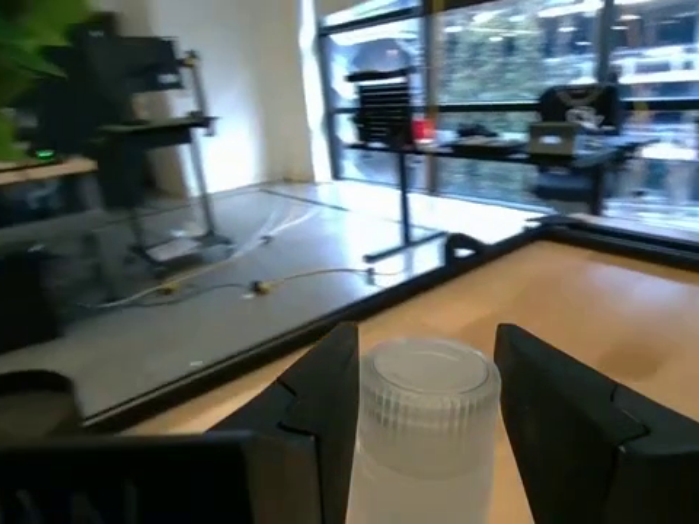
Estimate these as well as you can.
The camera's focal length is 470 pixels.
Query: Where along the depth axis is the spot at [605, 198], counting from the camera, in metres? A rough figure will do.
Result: About 2.30 m.
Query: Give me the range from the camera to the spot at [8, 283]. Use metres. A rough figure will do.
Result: Approximately 2.47 m.
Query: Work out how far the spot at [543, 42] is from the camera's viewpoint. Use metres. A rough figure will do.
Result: The spot at [543, 42] sits about 3.29 m away.
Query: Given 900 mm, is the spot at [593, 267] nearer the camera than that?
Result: Yes
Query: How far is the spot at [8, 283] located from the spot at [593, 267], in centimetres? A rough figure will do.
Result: Close to 275 cm.
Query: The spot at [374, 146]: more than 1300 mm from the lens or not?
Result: Yes
